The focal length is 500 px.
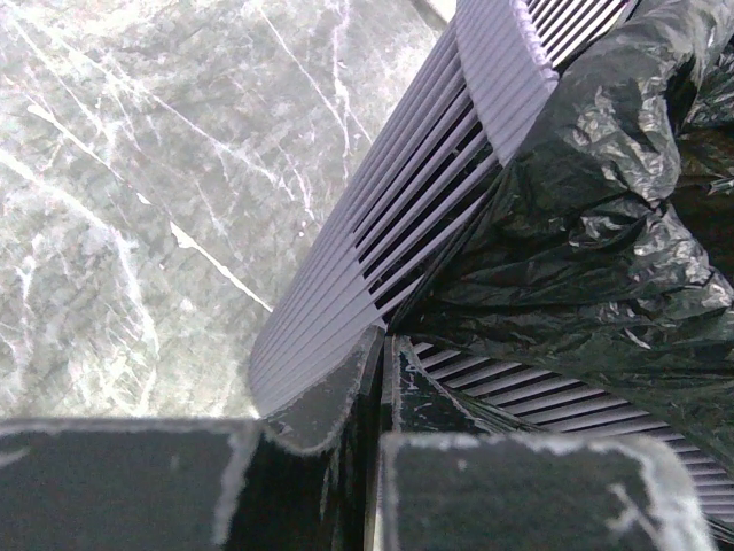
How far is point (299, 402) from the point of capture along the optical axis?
90mm

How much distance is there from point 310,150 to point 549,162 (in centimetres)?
35.4

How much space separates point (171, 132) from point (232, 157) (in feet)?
0.153

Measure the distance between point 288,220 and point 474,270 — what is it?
0.939 ft

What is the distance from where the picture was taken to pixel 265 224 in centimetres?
39.8

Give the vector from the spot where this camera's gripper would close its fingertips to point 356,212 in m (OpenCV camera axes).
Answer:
(-0.010, -0.048, 0.084)

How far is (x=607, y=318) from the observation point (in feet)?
0.417

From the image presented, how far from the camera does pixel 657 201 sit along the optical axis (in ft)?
0.367

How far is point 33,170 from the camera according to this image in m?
0.328

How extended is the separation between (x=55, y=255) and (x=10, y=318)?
0.045m

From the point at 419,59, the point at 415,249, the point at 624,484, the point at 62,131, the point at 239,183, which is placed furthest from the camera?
the point at 419,59

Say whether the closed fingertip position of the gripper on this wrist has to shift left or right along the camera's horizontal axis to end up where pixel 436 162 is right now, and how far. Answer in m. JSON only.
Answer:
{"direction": "right", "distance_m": 0.020}

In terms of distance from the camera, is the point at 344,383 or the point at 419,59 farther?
the point at 419,59

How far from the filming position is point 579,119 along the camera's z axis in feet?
0.380

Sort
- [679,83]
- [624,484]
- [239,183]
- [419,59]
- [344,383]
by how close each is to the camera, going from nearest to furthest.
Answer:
[624,484], [344,383], [679,83], [239,183], [419,59]

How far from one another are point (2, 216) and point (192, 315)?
122 millimetres

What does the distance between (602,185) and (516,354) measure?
0.185 feet

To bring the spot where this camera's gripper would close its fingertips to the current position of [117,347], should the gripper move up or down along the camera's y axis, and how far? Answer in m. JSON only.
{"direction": "down", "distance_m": 0.026}

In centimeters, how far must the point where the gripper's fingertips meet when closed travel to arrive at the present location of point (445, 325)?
2.0

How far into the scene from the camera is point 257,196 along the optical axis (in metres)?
0.404

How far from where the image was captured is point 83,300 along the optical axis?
315mm

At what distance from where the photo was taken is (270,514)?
0.130ft

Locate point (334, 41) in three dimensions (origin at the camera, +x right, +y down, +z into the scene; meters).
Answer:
(-0.033, -0.242, 0.517)

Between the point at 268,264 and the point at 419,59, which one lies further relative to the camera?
the point at 419,59

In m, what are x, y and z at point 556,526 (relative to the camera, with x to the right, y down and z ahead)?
(0.012, 0.015, 0.029)

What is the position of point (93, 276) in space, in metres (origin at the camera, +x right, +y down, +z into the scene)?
(-0.171, 0.000, 0.322)

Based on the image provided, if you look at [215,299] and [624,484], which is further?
[215,299]
